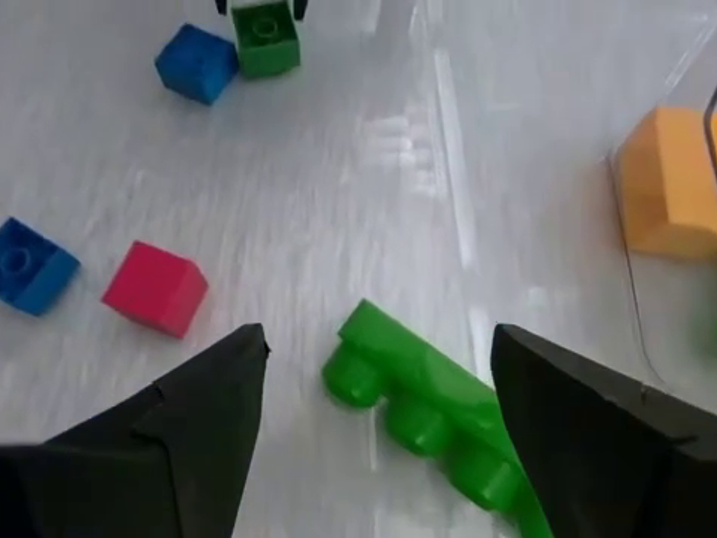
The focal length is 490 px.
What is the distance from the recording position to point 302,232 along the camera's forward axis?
0.244m

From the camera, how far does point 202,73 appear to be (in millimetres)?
249

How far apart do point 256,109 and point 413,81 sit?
91 millimetres

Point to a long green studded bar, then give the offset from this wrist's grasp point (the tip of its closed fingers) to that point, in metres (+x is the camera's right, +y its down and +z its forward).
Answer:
(427,404), offset (0.023, 0.034, 0.081)

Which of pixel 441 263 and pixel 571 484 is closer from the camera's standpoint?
pixel 571 484

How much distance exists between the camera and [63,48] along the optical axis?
0.897 feet

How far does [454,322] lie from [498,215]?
2.46 inches

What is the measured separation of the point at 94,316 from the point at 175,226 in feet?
0.189

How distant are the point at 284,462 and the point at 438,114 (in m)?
0.199

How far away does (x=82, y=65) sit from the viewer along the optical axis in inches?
10.63

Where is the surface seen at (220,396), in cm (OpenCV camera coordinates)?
(-2.1, 2.0, 7.3)

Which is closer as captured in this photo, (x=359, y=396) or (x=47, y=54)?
(x=359, y=396)

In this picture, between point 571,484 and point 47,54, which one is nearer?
point 571,484

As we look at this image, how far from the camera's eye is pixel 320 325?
22.9 centimetres

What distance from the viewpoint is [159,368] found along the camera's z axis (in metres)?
0.217

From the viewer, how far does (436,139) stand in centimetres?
26.8

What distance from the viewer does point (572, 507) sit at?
7.9cm

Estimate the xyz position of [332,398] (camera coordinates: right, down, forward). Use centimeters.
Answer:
(-1.2, 5.8, 21.8)
